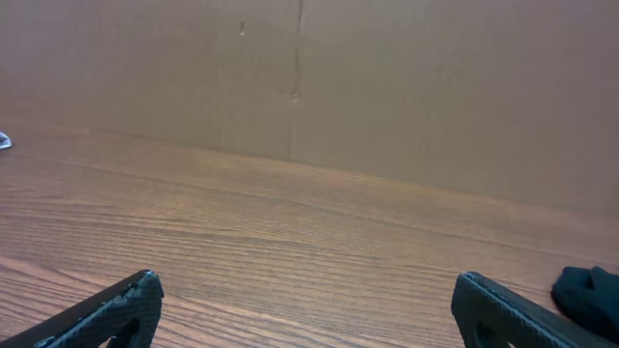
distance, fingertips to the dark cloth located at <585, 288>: 44.0 centimeters
